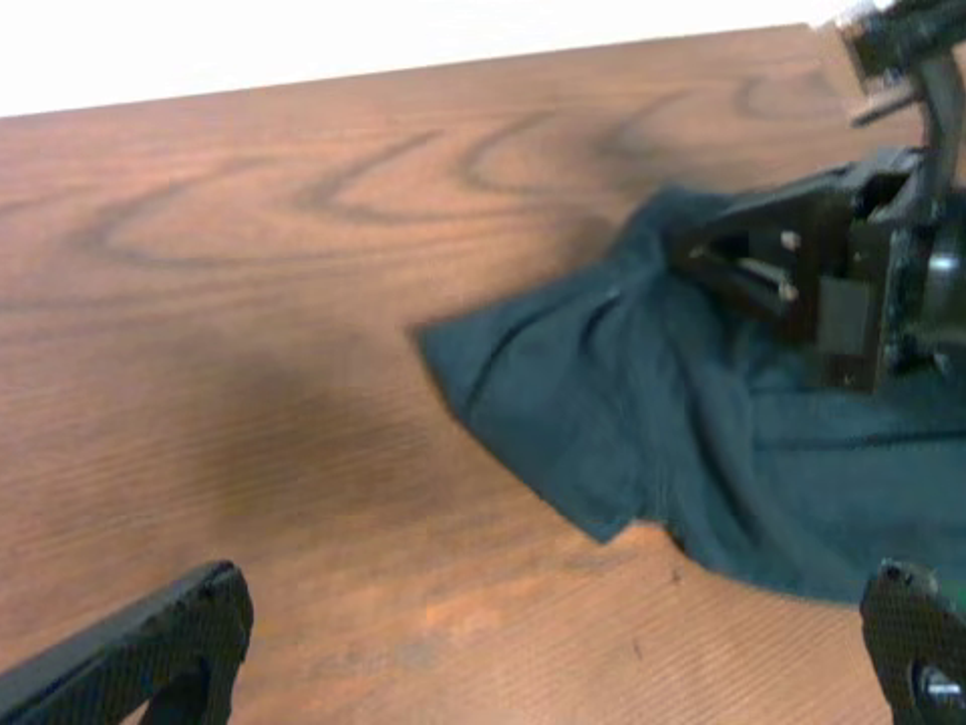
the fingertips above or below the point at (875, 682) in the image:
above
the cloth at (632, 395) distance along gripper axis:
23.1 centimetres
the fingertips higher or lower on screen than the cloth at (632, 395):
lower
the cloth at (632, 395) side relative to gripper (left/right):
right
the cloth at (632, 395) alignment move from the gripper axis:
right 3.8 centimetres / down 9.4 centimetres
